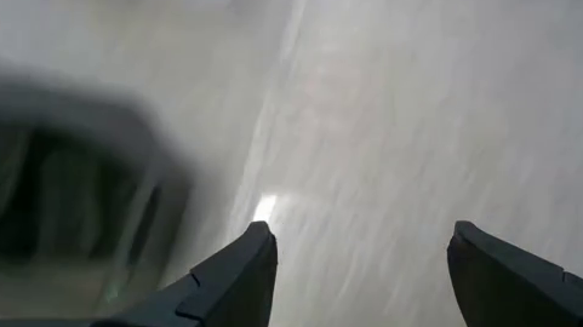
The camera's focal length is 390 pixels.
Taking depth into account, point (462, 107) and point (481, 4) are 9 cm apart.
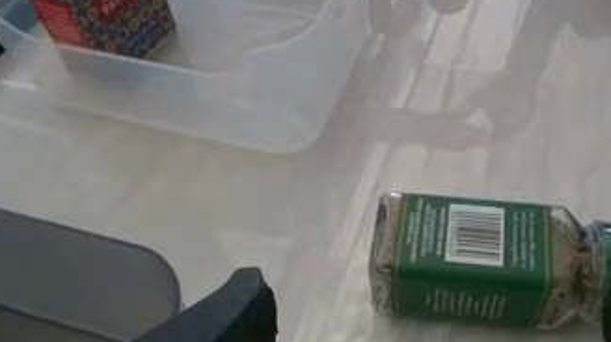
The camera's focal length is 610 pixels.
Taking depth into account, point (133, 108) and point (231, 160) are 7 cm apart.
